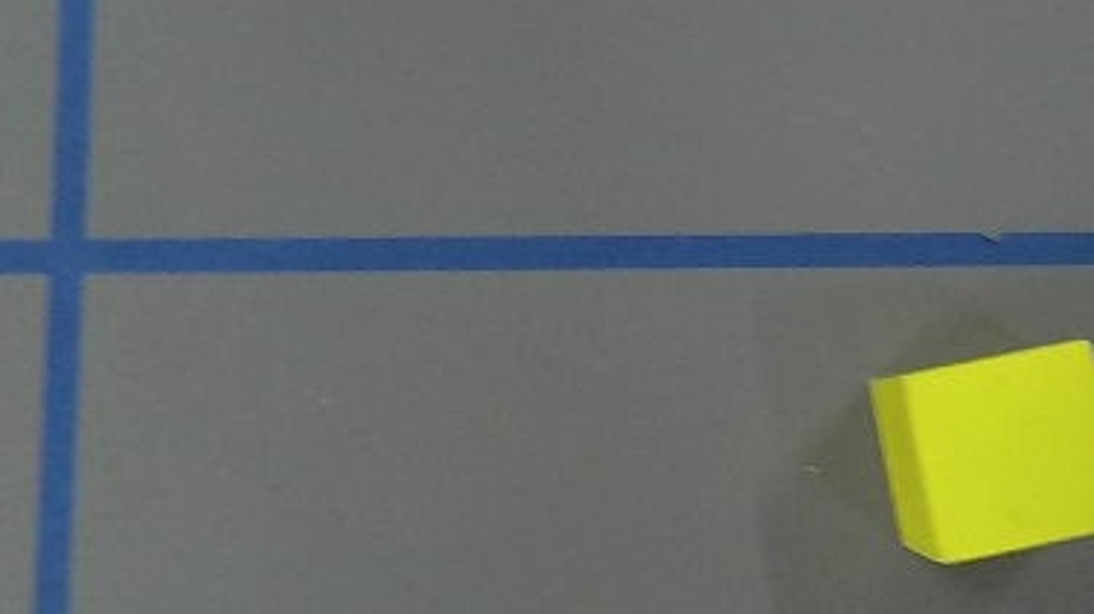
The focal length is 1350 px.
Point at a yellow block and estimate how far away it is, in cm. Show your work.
Pixel: (1002, 455)
Opposite edges: (981, 358), (1020, 549)
Span in the image = √((1020 - 981)² + (549 - 358)²) = 195 px
Real span ≈ 4.9 cm
Distance from the camera = focal length · real span / span in the image = 1350 · 4.9 / 195 = 33.9 cm
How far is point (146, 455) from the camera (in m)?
0.386
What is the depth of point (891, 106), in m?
0.397
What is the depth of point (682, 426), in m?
0.390
